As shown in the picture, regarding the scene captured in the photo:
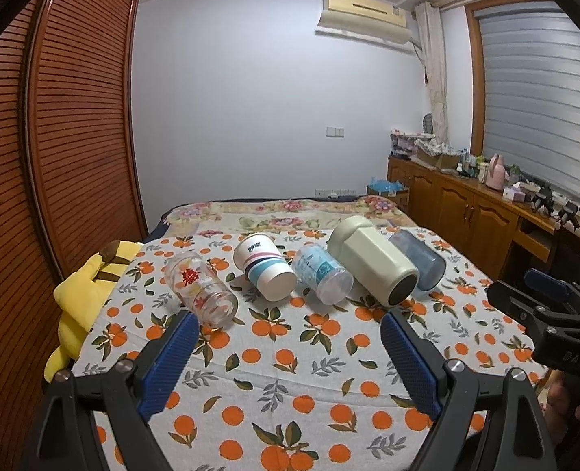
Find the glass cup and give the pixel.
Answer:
[201,286]

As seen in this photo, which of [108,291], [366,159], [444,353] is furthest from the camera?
[366,159]

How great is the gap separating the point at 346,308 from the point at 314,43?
2.369 metres

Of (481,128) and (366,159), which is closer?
(481,128)

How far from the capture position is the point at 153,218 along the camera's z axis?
2232 millimetres

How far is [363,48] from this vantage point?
1.843 meters

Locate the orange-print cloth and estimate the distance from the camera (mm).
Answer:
[293,365], 244 mm

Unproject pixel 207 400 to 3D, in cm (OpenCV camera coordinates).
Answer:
(-8.1, 16.0, 19.6)

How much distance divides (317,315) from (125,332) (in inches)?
10.30

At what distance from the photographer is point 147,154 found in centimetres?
196.4

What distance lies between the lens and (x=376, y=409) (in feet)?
0.618

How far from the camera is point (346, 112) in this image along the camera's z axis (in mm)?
2120

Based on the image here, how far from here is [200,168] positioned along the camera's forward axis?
6.981 ft

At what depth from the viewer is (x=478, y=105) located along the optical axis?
1427 mm

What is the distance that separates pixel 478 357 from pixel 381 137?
96.04 inches

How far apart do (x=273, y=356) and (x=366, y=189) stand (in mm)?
2451

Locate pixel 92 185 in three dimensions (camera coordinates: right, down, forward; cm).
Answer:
(-78.3, -20.7, 74.6)

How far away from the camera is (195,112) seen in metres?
1.902

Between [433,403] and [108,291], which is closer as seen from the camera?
[433,403]
